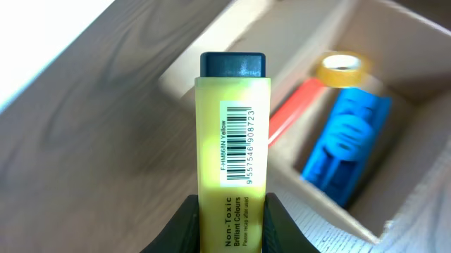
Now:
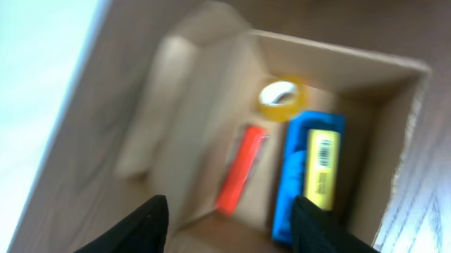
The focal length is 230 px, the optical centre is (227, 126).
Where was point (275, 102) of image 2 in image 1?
[336, 68]
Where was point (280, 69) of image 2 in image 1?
[348, 45]
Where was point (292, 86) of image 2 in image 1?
[356, 60]
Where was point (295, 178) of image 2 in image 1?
[336, 135]
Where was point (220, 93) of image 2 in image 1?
[314, 30]
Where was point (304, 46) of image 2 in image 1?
[401, 16]
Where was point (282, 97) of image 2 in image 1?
[341, 68]
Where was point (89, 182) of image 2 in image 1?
[115, 88]
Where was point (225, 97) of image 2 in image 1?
[319, 33]
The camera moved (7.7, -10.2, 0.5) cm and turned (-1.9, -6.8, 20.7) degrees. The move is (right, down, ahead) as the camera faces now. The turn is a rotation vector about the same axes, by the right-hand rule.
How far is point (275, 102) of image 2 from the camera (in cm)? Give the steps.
Same point in image 1: (336, 68)
Lens distortion: small
Corrected for the turn = (336, 68) rotated by (1.9, 6.8, -20.7) degrees = (341, 14)
Disparity in y = 14 - 102 = -88 px
Pixels from centre = 14 - 126 = -112 px
Depth = (focal length × move down - pixels from centre × move ahead) / disparity = (230 × (-10.2) - (-112) × 0.5) / (-88) = (-2346 - (-56)) / (-88) = -2290 / (-88) = 26.0 cm
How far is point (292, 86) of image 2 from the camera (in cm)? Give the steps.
Same point in image 1: (356, 60)
Lens distortion: small
Corrected for the turn = (356, 60) rotated by (1.9, 6.8, -20.7) degrees = (359, -3)
Disparity in y = -3 - 86 = -89 px
Pixels from centre = -3 - 126 = -129 px
Depth = (focal length × move down - pixels from centre × move ahead) / disparity = (230 × (-10.2) - (-129) × 0.5) / (-89) = (-2346 - (-64.5)) / (-89) = -2281.5 / (-89) = 25.6 cm
